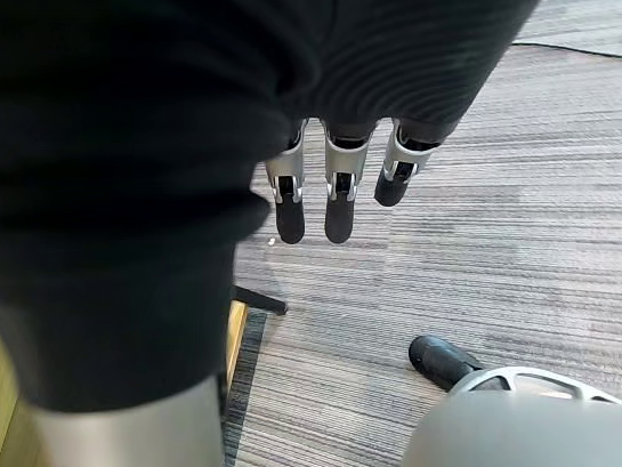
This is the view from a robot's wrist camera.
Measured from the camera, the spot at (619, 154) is 50.6 cm away.
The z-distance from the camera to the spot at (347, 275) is 63.2 cm.
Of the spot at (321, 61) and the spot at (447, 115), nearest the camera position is the spot at (321, 61).
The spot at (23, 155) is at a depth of 4.0 cm.
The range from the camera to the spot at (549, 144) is 55.4 cm.
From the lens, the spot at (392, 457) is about 50.8 cm away.
